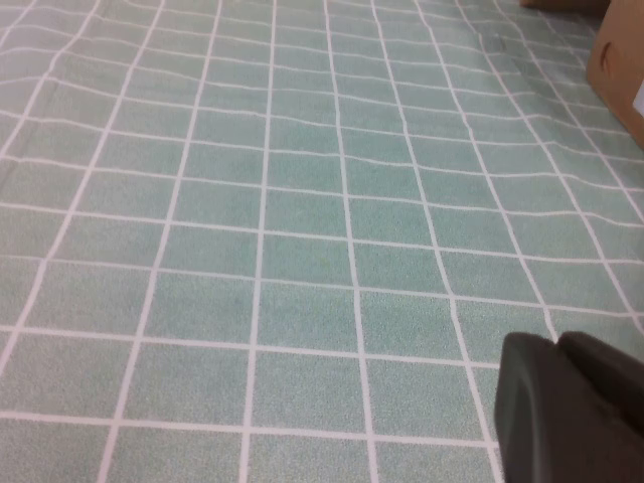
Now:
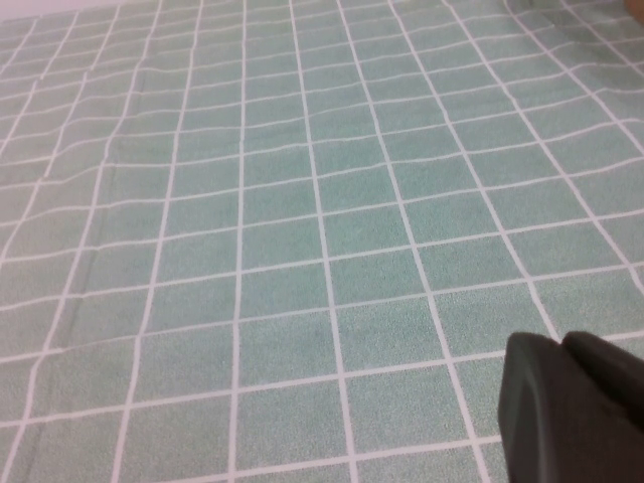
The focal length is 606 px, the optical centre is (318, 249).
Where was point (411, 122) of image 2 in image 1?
[371, 123]
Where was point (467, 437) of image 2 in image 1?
[364, 431]
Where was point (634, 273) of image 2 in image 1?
[547, 314]
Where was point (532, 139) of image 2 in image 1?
[480, 170]
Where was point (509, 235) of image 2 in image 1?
[441, 253]
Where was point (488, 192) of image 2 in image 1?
[430, 208]
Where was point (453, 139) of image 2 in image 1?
[407, 150]
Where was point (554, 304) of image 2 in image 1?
[470, 325]
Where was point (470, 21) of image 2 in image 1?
[445, 47]
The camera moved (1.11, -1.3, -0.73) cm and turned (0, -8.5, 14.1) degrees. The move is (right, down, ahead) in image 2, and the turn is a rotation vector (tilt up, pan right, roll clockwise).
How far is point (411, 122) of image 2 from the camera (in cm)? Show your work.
In image 1: (371, 123)
Lens distortion: small
Corrected for the turn = (371, 123) rotated by (0, 8.5, -14.1) degrees = (429, 100)
Shift in y = 100 - 122 = -22 px
Pixels from centre = 100 - 249 = -149 px
Depth = (focal length · move down - pixels from centre · move ahead) / shift = (606 · (-1.3) - (-149) · (-0.73)) / (-22) = (-787.8 - 108.77) / (-22) = -896.57 / (-22) = 40.8 cm
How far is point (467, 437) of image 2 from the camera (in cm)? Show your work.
In image 1: (364, 431)
Lens distortion: small
Corrected for the turn = (364, 431) rotated by (0, 8.5, -14.1) degrees = (500, 408)
Shift in x = 500 - 467 = 33 px
Pixels from centre = 500 - 318 = 182 px
Depth = (focal length · move right - pixels from centre · move ahead) / shift = (606 · 1.11 - 182 · (-0.73)) / 33 = (672.66 - (-132.86)) / 33 = 805.52 / 33 = 24.4 cm
